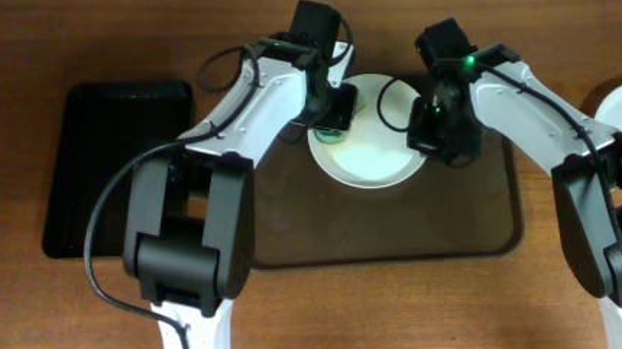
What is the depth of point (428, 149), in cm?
87.6
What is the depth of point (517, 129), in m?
0.64
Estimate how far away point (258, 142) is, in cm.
59.4
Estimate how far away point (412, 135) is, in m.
0.86
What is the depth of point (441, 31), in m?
0.79
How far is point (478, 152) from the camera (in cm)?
87.9
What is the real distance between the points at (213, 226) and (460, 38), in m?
0.39
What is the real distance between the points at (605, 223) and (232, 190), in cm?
30.1
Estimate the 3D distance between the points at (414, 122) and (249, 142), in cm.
34.0
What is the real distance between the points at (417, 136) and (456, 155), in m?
0.07
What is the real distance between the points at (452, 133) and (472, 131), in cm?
2.6
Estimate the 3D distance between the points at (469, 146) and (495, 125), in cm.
19.1
